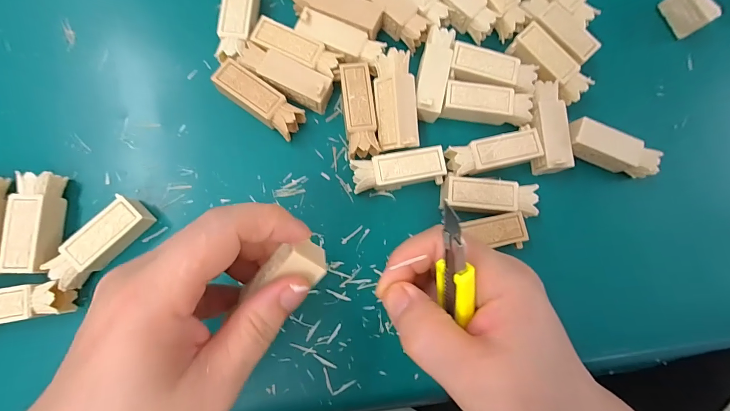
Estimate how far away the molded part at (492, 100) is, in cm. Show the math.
Edge pixels: (444, 99), (530, 110)
Actual size ≈ 6.1 cm
Size in the image = √((530 − 444)² + (110 − 99)²) = 87 px
Focal length ≈ 350 px
Distance = focal length × actual size / size in the image = 350 × 6.1 / 87 = 24.5 cm
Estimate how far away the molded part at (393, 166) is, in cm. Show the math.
Edge pixels: (352, 177), (445, 163)
Actual size ≈ 6.4 cm
Size in the image = √((445 − 352)² + (177 − 163)²) = 94 px
Distance = focal length × actual size / size in the image = 350 × 6.4 / 94 = 23.8 cm
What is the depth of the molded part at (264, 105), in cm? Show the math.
Edge pixels: (217, 69), (298, 129)
Actual size ≈ 6.8 cm
Size in the image = √((298 − 217)² + (129 − 69)²) = 101 px
Distance = focal length × actual size / size in the image = 350 × 6.8 / 101 = 23.6 cm
